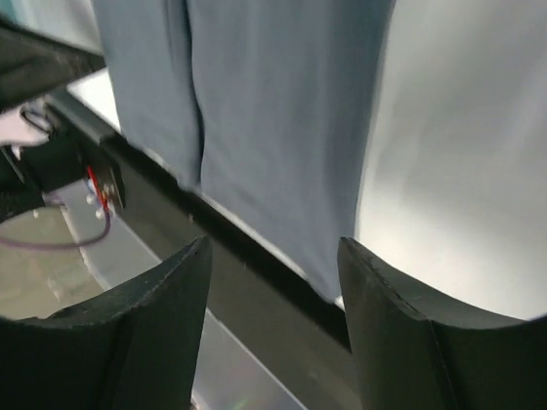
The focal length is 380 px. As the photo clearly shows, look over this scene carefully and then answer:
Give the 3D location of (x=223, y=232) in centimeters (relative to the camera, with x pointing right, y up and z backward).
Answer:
(-4.3, -2.3, -32.0)

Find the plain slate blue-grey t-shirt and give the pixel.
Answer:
[281, 79]

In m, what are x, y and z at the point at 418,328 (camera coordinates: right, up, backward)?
(0.028, -0.024, -0.073)

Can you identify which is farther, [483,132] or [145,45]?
[145,45]

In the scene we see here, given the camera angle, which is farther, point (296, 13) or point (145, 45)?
point (145, 45)

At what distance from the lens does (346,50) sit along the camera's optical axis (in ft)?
0.517

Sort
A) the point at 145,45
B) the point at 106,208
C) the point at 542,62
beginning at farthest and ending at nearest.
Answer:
1. the point at 106,208
2. the point at 145,45
3. the point at 542,62

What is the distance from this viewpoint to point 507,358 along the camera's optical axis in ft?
0.154

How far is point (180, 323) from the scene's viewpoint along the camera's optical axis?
105 millimetres

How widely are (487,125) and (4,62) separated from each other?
30.9 centimetres

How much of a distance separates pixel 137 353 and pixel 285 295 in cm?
21.3

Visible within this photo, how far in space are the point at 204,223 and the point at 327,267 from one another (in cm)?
13.9

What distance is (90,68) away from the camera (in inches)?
11.76

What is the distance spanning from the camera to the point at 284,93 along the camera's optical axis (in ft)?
0.636

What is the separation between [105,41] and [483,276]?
0.310 m

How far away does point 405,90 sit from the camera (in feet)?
0.492

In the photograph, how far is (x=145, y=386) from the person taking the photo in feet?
0.269

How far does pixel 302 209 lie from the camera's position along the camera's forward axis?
0.226 meters
